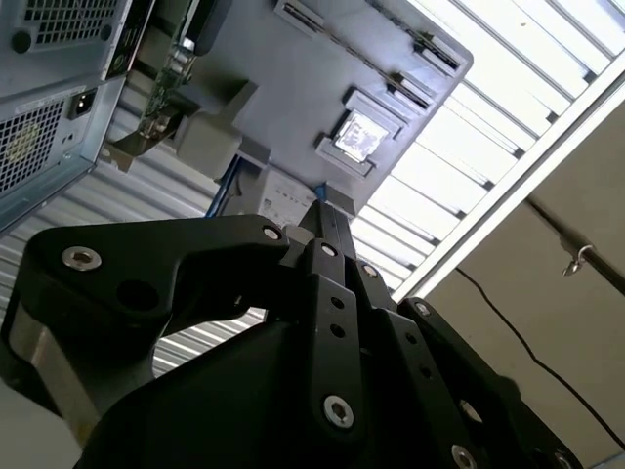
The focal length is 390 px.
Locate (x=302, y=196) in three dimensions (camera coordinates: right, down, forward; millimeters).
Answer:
(-9, -33, 344)

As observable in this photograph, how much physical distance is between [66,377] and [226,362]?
0.086ft

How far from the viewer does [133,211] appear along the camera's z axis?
0.400 meters

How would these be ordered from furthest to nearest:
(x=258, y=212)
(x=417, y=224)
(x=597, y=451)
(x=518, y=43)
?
1. (x=597, y=451)
2. (x=417, y=224)
3. (x=518, y=43)
4. (x=258, y=212)

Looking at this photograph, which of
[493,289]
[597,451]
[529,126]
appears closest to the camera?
[529,126]

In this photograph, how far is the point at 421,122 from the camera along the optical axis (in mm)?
342

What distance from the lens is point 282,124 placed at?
1.126 feet

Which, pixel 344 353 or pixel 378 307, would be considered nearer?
pixel 344 353

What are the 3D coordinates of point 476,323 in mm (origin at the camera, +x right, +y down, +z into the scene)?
(669, 367, 1566)

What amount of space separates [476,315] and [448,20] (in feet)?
4.725

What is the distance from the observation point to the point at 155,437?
52 mm

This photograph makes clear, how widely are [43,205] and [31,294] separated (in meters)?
0.282

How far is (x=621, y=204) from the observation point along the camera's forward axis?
3.956ft

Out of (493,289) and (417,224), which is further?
(493,289)

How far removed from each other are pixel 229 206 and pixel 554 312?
65.66 inches

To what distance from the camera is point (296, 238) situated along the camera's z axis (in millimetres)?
130

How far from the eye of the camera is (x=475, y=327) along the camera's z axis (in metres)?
1.576

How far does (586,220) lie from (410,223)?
3.803 feet

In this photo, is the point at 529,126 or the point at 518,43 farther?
the point at 529,126

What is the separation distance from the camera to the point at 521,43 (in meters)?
0.314

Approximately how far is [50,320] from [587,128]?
425 mm

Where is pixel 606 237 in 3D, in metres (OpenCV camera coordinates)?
(0.980, 0.013, 1.269)

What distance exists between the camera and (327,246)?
0.418 ft
